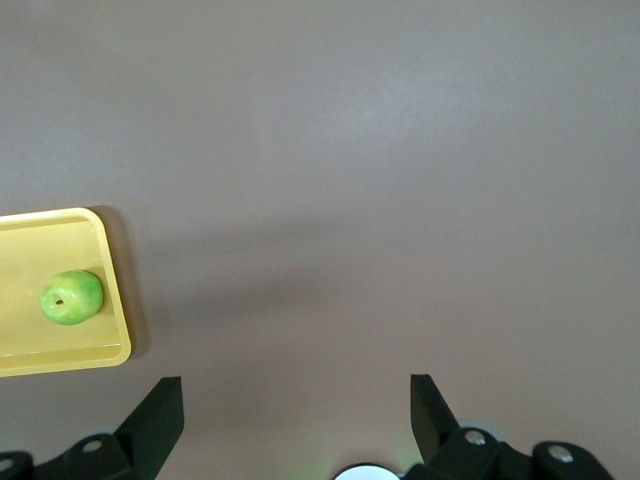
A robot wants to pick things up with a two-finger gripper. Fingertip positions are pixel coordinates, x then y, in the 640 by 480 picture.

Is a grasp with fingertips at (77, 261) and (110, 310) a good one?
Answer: No

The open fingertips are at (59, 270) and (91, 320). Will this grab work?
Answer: Yes

